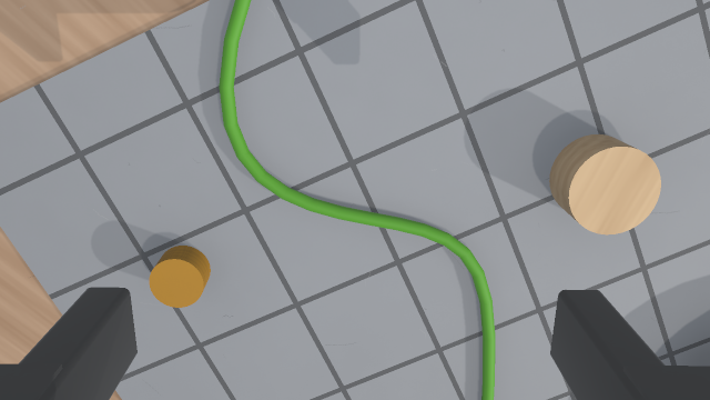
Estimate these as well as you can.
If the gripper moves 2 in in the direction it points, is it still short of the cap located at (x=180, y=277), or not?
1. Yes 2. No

1

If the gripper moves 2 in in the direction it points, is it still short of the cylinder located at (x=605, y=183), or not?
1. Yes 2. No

1

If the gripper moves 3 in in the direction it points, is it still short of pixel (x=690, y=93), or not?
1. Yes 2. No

1

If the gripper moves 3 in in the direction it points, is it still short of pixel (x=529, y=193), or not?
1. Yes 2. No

1

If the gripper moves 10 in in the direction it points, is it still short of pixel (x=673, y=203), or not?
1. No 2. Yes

1

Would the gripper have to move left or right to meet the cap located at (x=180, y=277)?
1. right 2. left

2

